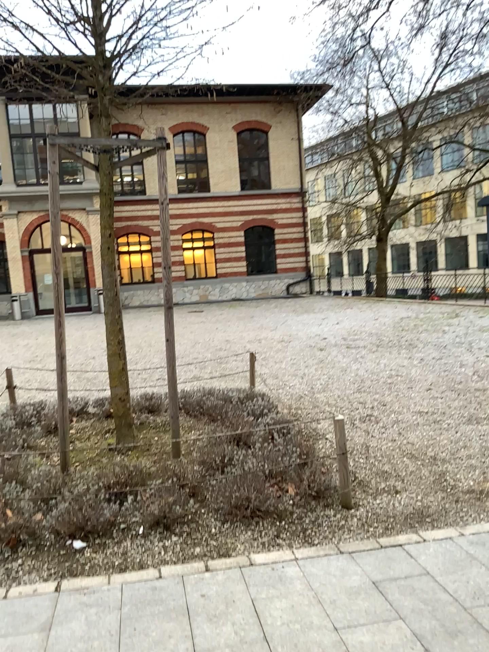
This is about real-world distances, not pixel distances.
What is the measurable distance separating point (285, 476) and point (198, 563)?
1025mm

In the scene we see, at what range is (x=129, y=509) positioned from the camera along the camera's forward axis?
3326 millimetres

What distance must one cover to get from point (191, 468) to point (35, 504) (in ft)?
3.37

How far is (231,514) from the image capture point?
3430 mm

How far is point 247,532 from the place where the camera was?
320cm

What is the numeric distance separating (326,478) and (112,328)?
6.76 feet

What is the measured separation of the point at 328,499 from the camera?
3555 millimetres

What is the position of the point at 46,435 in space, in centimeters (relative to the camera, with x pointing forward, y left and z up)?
(441, 161, -95)

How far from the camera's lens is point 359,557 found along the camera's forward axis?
2846 millimetres

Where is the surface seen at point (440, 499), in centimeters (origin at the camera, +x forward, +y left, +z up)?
(352, -129, -118)

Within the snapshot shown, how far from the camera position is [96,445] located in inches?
167

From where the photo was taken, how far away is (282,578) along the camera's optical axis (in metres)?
2.68

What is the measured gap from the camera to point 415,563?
2766 mm

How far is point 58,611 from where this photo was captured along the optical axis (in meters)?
2.47

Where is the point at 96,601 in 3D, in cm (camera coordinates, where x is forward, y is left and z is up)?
(255, 69, -133)
